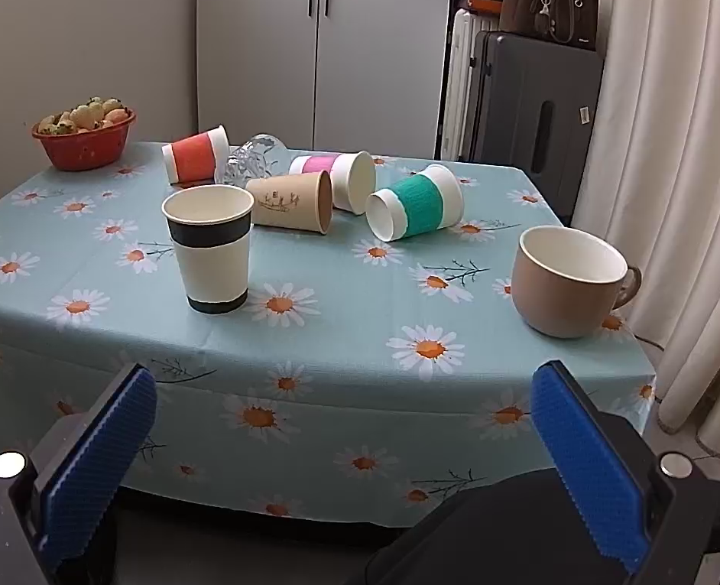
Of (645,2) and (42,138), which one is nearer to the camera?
(42,138)

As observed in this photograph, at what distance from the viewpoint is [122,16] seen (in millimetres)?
1127

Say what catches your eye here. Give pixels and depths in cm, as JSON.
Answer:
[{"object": "green-sleeved cup", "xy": [413, 203], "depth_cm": 49.0}, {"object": "beige mug", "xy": [571, 279], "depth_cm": 33.8}, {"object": "red-sleeved cup", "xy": [194, 154], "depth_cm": 59.3}, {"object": "brown paper cup", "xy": [291, 203], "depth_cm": 48.6}, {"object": "black-banded white paper cup", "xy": [209, 248], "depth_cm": 34.5}, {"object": "pink-sleeved cup", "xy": [337, 177], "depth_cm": 53.2}]

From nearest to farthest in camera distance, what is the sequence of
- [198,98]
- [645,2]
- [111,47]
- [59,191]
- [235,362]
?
1. [235,362]
2. [59,191]
3. [645,2]
4. [111,47]
5. [198,98]

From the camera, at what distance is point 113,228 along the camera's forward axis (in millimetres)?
497

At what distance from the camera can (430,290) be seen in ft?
1.446

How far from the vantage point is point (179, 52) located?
1.573 metres

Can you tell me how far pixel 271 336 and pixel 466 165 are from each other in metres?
0.521

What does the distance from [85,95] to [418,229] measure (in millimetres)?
1102

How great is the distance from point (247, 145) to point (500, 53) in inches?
38.52

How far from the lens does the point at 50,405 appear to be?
1.336ft

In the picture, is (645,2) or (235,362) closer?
(235,362)

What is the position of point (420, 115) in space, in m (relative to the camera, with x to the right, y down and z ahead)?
(0.253, -0.712, 1.803)

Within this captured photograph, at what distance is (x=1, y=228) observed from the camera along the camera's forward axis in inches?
18.60

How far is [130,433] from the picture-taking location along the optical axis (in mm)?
93

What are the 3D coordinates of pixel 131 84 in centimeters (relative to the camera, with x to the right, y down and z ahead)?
(-75.0, -66.8, 130.0)

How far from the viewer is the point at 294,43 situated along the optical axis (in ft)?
5.427

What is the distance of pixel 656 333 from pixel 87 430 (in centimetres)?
122.4
